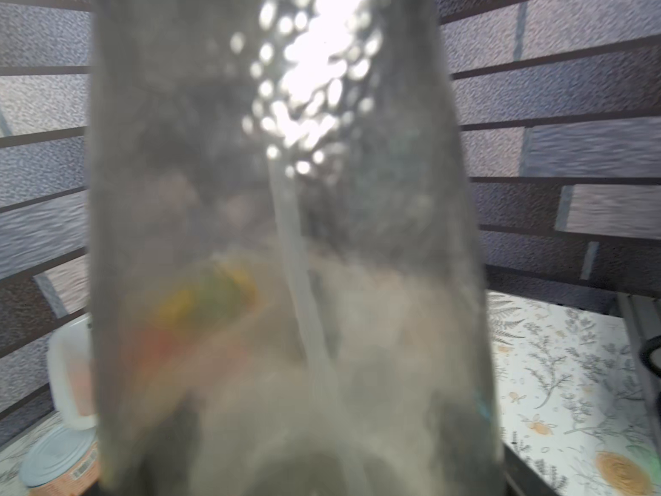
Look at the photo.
In the comparison between the spot at <616, 110> and the spot at <90, 457>, the closer to the camera is the spot at <90, 457>.
Of the spot at <14, 252> and the spot at <490, 15>, the more remote from the camera is the spot at <490, 15>.
The spot at <518, 323> appears at a camera distance of 49.0 cm.
Straight-line distance, the spot at <90, 457> to the spot at <14, 252>: 31.3 cm.
